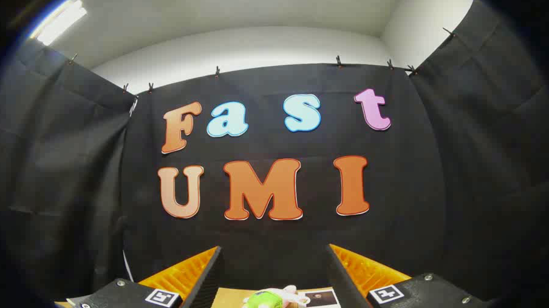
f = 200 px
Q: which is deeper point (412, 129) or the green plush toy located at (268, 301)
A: Point (412, 129) is the farther one.
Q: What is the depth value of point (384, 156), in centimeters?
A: Depth: 89.4 cm.
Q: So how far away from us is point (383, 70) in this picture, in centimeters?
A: Estimated at 113.3 cm.
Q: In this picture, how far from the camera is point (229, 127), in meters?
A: The camera is 1.063 m from point (229, 127).
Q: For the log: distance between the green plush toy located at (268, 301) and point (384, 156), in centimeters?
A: Close to 88.6 cm.
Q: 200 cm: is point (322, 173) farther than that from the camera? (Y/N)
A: N
